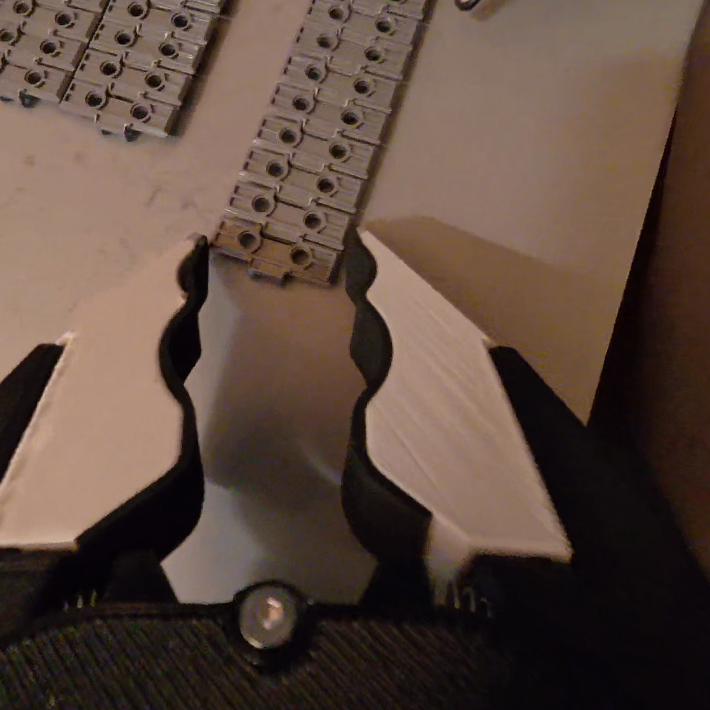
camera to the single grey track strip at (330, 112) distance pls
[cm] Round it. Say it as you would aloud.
sixteen centimetres
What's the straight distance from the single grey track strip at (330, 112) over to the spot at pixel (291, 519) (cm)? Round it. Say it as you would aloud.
twelve centimetres
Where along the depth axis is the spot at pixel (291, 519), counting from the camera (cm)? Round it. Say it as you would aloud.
fourteen centimetres
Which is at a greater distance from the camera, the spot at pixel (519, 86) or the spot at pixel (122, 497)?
the spot at pixel (519, 86)
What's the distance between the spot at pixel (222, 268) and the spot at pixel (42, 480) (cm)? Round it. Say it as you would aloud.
ten centimetres
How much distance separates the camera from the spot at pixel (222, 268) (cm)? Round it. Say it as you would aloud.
fifteen centimetres
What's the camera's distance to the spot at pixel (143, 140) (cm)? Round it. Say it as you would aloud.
fifteen centimetres
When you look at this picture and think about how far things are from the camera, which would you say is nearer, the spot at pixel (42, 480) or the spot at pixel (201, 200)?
the spot at pixel (42, 480)
